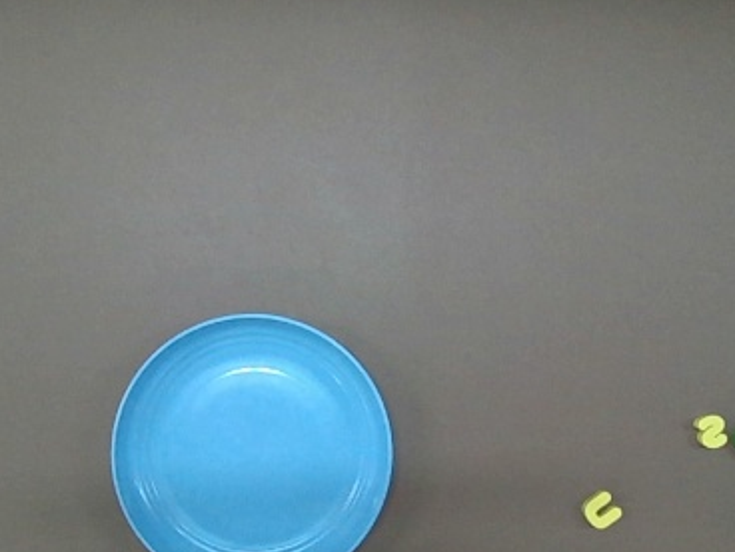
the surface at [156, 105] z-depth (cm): 56.7
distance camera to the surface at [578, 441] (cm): 57.4
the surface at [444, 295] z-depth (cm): 57.3
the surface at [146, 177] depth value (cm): 56.4
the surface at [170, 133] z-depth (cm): 56.6
